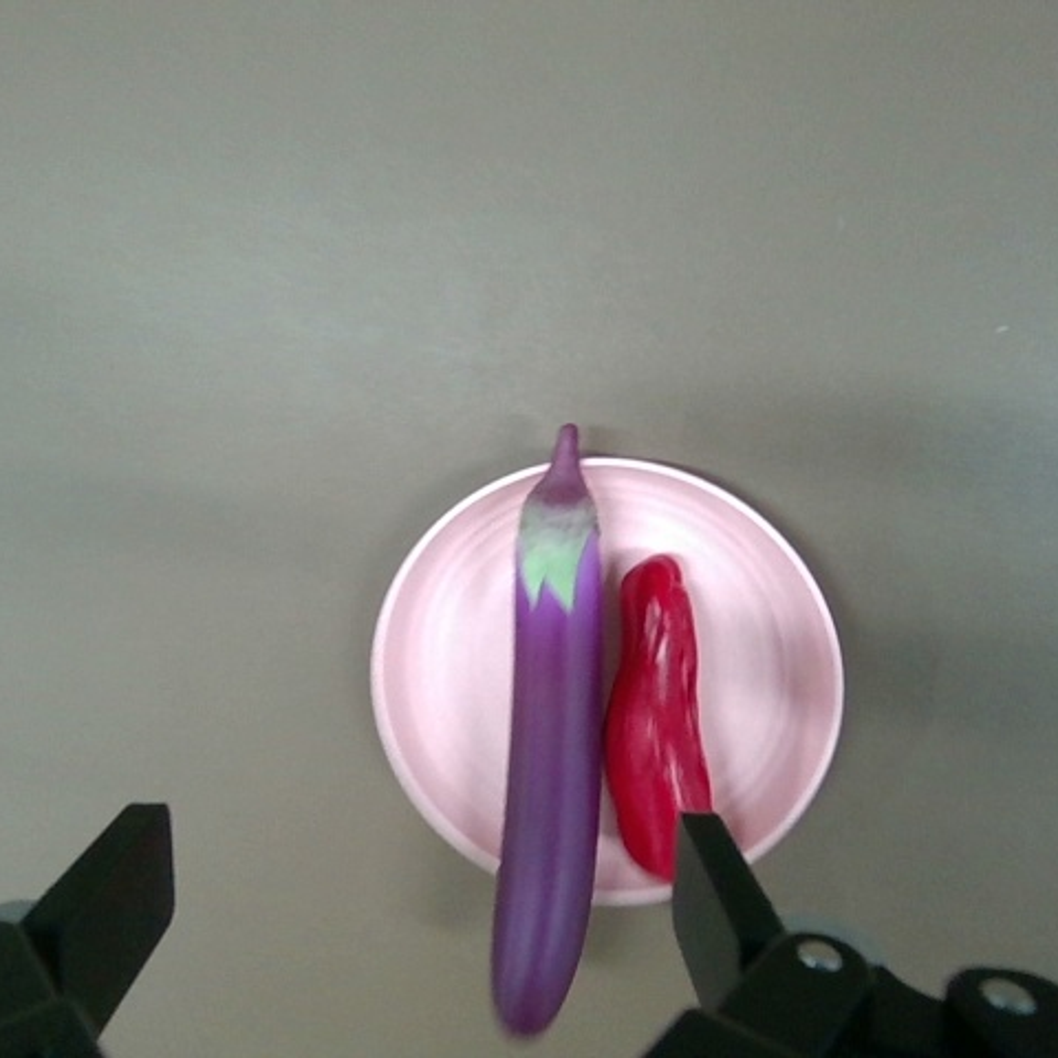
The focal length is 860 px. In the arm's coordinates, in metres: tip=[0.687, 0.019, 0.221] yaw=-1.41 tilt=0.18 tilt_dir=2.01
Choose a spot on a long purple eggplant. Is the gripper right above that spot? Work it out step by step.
Long purple eggplant: pixel (556, 695)
Spot straight below the gripper: (531, 634)
Error right in the picture ≈ 0.009 m
Error up in the picture ≈ -0.024 m
Picture right, in the arm's axes = (cos(yaw), sin(yaw)) = (cos(-1.41), sin(-1.41)) = (0.160, -0.987)
Picture up, in the arm's axes = (-sin(yaw), cos(yaw)) = (0.987, 0.160)
Move = error right × picture right + error up × picture up = 0.009 × (0.160, -0.987) + (-0.024) × (0.987, 0.160) = (-0.022, -0.013) m
Target = tip + move = (0.687, 0.019) + (-0.022, -0.013) = (0.665, 0.006) m
Length of the move = √((-0.022)² + (-0.013)²) = 0.026 m
Lined up (within 0.02 m)? 0.026 ≥ 0.02, so no
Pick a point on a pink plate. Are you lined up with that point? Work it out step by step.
Pink plate: pixel (772, 671)
Spot straight below the gripper: (531, 634)
Error right in the picture ≈ 0.098 m
Error up in the picture ≈ -0.025 m
Picture right, in the arm's axes = (cos(yaw), sin(yaw)) = (cos(-1.41), sin(-1.41)) = (0.160, -0.987)
Picture up, in the arm's axes = (-sin(yaw), cos(yaw)) = (0.987, 0.160)
Move = error right × picture right + error up × picture up = 0.098 × (0.160, -0.987) + (-0.025) × (0.987, 0.160) = (-0.009, -0.101) m
Target = tip + move = (0.687, 0.019) + (-0.009, -0.101) = (0.678, -0.082) m
Length of the move = √((-0.009)² + (-0.101)²) = 0.101 m
Lined up (within 0.02 m)? 0.101 ≥ 0.02, so no
